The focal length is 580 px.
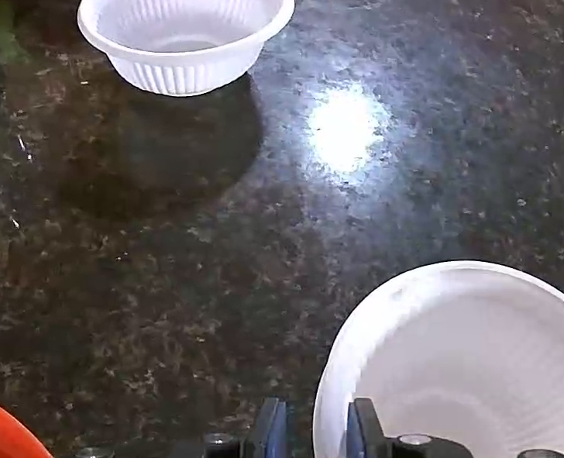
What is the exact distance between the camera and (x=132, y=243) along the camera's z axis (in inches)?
11.62

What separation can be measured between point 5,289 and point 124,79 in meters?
0.167

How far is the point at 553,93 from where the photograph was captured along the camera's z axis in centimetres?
40.0

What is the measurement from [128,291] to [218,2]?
213mm

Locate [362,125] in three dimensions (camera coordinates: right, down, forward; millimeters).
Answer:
(50, -66, 358)

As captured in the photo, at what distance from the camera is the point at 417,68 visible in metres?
0.399

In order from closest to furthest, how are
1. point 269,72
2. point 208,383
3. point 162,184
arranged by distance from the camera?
point 208,383 < point 162,184 < point 269,72

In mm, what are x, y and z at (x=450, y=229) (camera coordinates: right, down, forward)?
(94, -1, 314)

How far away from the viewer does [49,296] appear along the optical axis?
274mm

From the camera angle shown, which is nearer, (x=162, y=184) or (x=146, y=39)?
(x=162, y=184)

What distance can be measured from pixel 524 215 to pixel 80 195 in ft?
0.848

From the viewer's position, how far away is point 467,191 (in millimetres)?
332

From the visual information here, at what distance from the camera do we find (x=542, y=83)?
0.406m

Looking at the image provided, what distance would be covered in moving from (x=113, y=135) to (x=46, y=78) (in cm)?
8.3

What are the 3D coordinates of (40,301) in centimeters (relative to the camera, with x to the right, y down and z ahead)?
(-12.2, 3.4, 27.2)

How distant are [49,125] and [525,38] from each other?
37.7 centimetres

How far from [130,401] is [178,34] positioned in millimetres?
262

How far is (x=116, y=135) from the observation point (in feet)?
1.119

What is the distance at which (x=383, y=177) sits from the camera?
33.3 cm

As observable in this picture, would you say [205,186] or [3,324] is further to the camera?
[205,186]

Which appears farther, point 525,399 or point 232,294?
point 232,294

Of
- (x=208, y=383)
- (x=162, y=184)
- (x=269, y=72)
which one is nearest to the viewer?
(x=208, y=383)

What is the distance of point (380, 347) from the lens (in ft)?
0.566
